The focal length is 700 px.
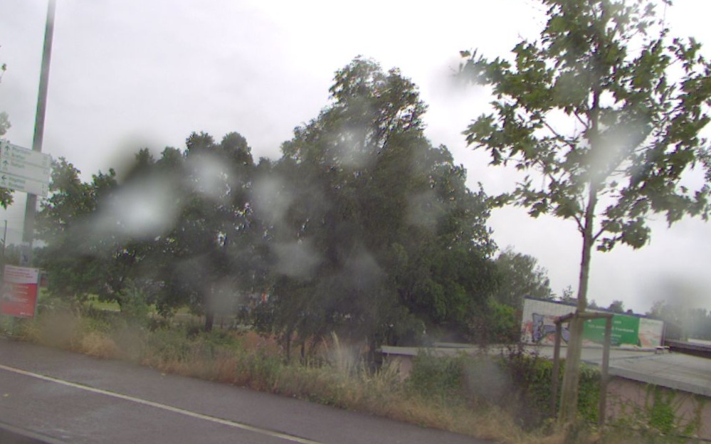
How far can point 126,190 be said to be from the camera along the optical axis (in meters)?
46.5

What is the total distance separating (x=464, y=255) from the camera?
167 ft

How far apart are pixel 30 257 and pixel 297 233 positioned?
24513mm

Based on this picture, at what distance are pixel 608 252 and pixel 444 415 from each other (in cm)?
322

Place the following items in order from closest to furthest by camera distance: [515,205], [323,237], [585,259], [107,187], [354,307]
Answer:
[585,259] → [515,205] → [323,237] → [354,307] → [107,187]

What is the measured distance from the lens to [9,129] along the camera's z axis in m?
17.0

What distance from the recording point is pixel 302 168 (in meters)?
36.6

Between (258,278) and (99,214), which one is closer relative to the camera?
(258,278)

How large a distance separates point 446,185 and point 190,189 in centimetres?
2035

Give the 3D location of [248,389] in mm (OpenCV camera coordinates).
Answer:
(-1538, 2291, 9754)

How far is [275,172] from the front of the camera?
1499 inches

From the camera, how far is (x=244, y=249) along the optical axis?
143ft

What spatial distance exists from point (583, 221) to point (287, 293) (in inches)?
1209

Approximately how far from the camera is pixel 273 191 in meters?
37.6

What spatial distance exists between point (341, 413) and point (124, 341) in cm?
502

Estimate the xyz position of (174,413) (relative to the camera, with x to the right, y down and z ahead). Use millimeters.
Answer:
(-1978, 1990, 7350)

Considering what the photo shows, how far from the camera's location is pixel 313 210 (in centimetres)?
3693

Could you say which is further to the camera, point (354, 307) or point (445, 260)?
point (445, 260)

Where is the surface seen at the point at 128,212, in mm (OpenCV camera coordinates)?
(-16666, -694, 50895)

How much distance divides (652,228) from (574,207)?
189 centimetres

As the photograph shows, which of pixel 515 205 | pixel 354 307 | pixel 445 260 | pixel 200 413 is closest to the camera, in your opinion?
pixel 200 413

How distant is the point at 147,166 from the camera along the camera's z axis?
50088mm

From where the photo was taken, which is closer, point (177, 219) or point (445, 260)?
point (177, 219)
